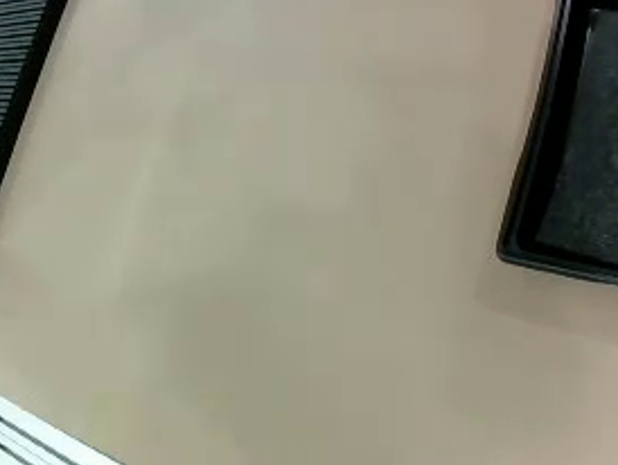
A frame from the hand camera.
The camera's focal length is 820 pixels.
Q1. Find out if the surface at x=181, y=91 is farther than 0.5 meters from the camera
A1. yes

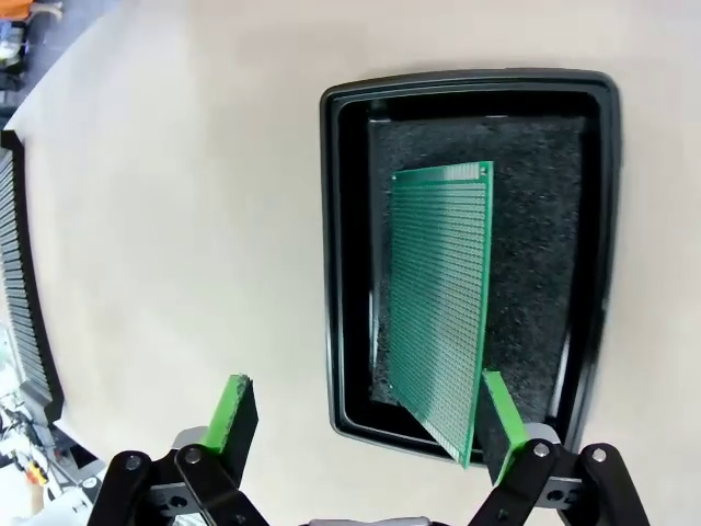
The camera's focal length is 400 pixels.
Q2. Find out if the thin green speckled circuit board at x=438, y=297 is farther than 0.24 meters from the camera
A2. no

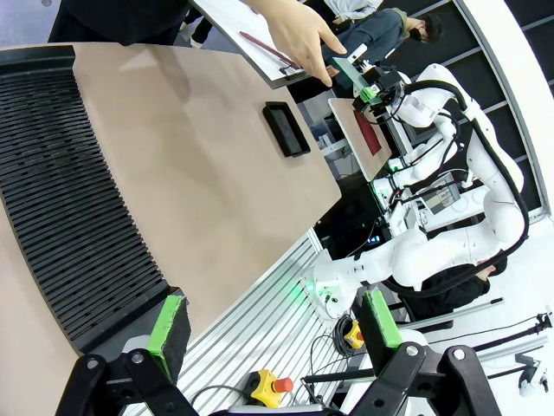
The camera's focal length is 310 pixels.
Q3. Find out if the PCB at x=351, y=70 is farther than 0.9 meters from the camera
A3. no

